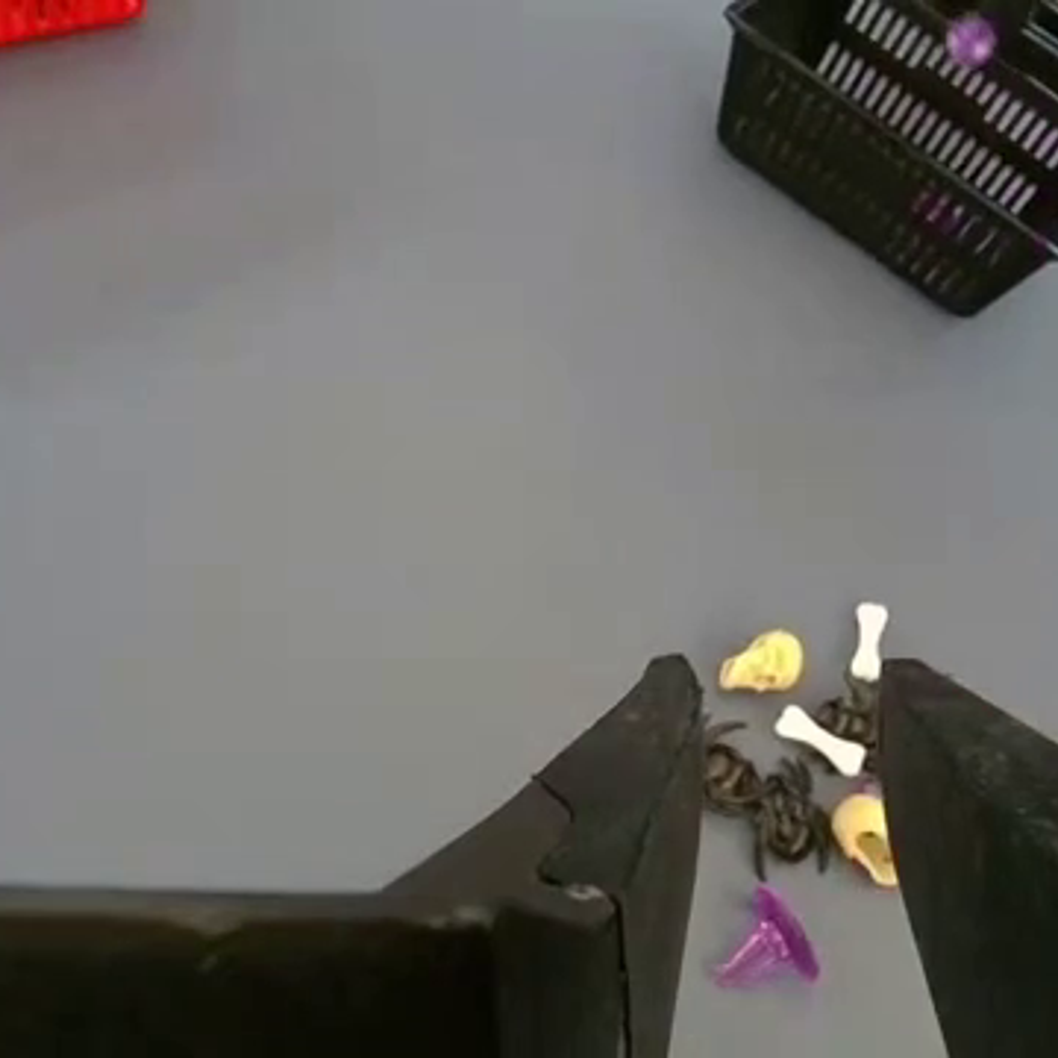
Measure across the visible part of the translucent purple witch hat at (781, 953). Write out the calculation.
Physical size ≈ 1.8 cm
Edges: (748, 937), (819, 973)
Apparent size = √((819 - 748)² + (973 - 937)²) = 80 px
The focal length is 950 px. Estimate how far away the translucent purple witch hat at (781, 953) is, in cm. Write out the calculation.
Distance from the camera = focal length · physical size / apparent size = 950 · 1.8 / 80 = 21.4 cm
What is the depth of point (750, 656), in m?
0.253
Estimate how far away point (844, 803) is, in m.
0.243
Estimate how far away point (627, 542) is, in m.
0.269
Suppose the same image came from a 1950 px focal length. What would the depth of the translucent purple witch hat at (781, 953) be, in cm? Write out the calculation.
Distance from the camera = focal length · physical size / apparent size = 1950 · 1.8 / 80 = 43.9 cm
